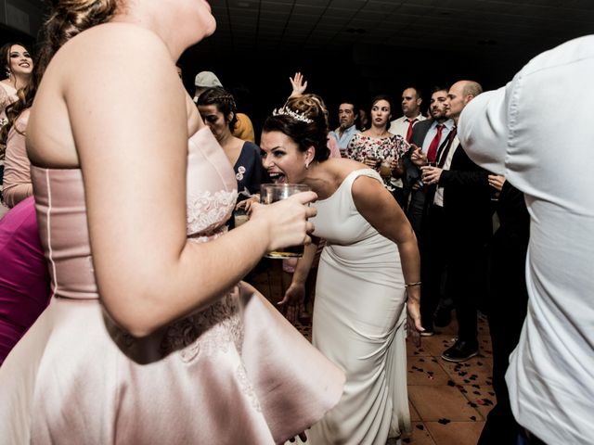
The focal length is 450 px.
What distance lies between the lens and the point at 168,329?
2.42 feet

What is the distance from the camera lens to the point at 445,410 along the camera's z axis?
8.62ft

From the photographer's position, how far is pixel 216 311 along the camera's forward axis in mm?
806

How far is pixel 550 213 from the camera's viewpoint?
821 millimetres

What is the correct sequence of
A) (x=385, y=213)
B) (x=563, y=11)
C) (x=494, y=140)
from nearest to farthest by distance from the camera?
(x=494, y=140) < (x=385, y=213) < (x=563, y=11)

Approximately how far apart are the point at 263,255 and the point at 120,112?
11.3 inches

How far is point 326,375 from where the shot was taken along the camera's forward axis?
0.95 metres

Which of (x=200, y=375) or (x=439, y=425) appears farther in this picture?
(x=439, y=425)

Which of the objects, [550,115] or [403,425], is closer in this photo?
[550,115]

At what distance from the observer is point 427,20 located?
897 cm

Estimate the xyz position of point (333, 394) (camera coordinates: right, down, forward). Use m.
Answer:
(0.08, 0.36, 0.94)

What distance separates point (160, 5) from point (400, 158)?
423cm

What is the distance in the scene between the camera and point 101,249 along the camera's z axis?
0.54m

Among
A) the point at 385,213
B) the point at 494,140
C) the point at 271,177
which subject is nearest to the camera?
the point at 494,140

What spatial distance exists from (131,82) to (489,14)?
9.55 metres

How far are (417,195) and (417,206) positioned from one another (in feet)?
0.34

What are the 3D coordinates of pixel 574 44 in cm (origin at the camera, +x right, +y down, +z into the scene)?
(48, -31, 78)

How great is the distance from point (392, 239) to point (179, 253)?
1603mm

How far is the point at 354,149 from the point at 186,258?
4.53 metres

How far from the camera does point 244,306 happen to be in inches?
37.0

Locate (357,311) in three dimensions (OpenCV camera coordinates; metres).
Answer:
(0.29, 0.42, 2.12)

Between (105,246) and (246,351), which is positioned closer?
(105,246)

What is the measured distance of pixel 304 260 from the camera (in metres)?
2.35
